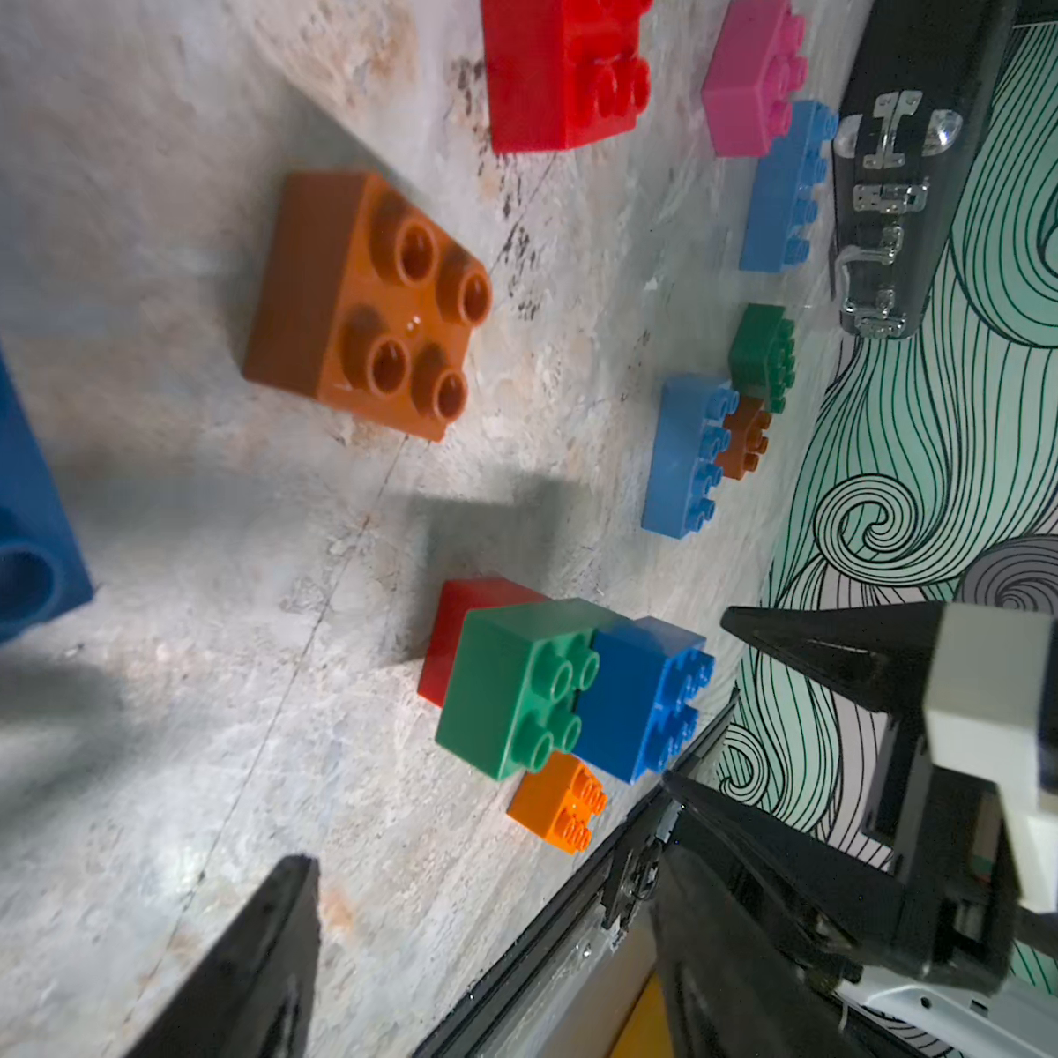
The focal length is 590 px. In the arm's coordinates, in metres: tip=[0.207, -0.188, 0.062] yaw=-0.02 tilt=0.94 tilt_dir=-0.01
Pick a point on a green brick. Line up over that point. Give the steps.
Green brick: pixel (525, 663)
Spot straight below the gripper: (270, 720)
Offset right in the image: about 0.040 m
Offset up in the image: about 0.006 m
Image right, in the arm's axes = (cos(yaw), sin(yaw)) = (cos(-0.02), sin(-0.02)) = (1.000, -0.020)
Image up, in the arm's axes = (-sin(yaw), cos(yaw)) = (0.020, 1.000)
Move = offset right * image right + offset up * image up = 0.040 * (1.000, -0.020) + 0.006 * (0.020, 1.000) = (0.040, 0.005) m
Target = tip + move = (0.207, -0.188) + (0.040, 0.005) = (0.247, -0.183) m
Length of the move = sqrt(0.040^2 + 0.005^2) = 0.040 m
Lined up before the move (within 0.02 m)? 0.040 >= 0.02, so no
